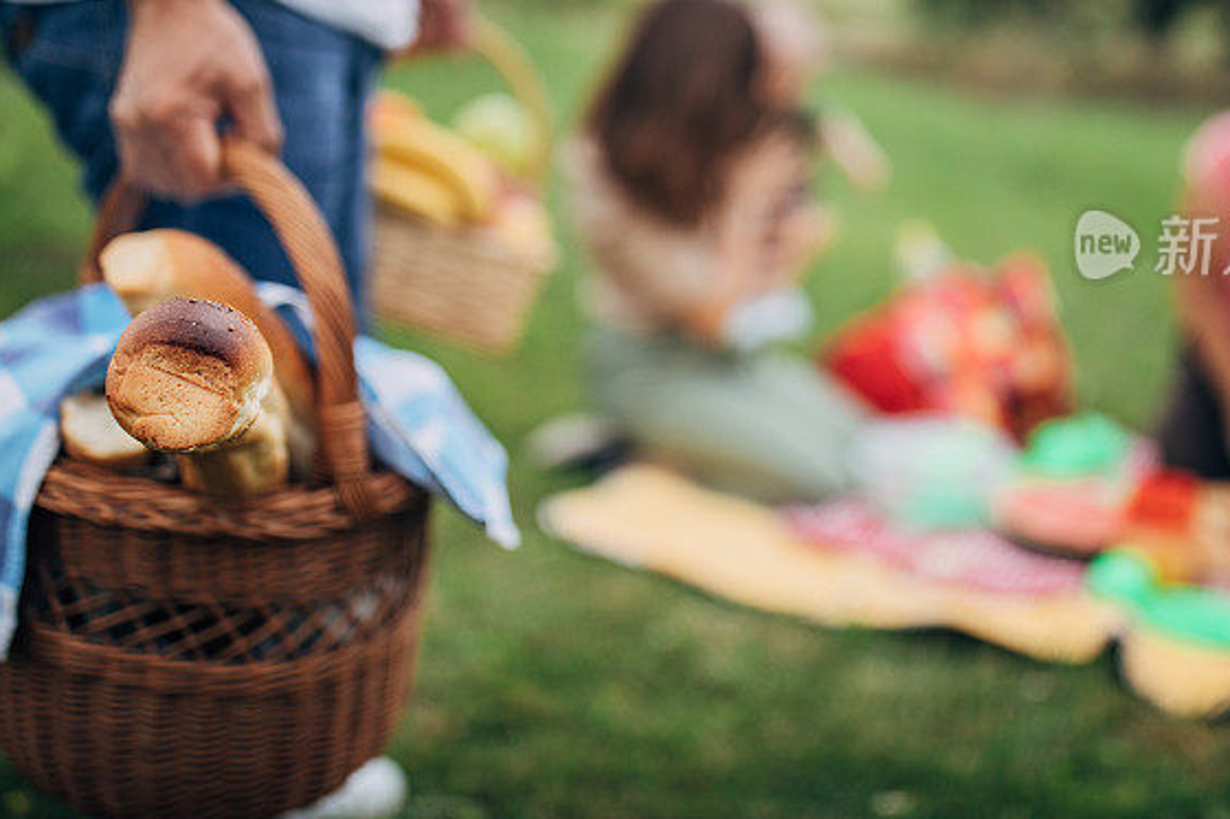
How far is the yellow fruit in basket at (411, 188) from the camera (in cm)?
260.0
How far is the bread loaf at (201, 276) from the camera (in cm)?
131.9
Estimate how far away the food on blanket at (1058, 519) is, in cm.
320.7
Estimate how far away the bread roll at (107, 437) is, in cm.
128.8
